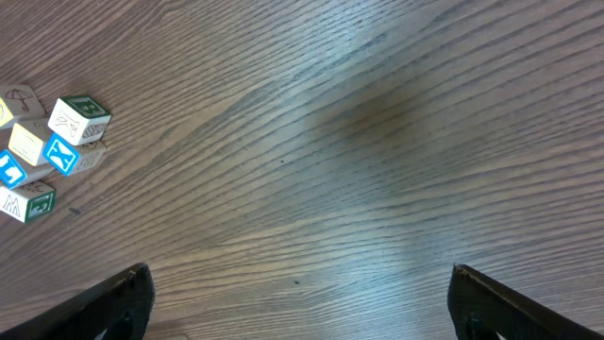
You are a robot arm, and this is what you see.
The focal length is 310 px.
what's the in-plane offset to the pale cube at pixel (80, 118) from the tool tip's line
In centimetres, please.
=> 18.3 cm to the left and 0.4 cm up
Camera view: the pale whitish block at pixel (22, 108) left or right of the gripper?
=> Left
Approach-axis distance from fingertips to the pale whitish block at pixel (22, 108), please. In centimetres, please.
=> 19.7 cm
How far does the hand need to go straight ahead to be even with the pale cube at pixel (80, 118)? In centimetres, please.
=> 17.4 cm
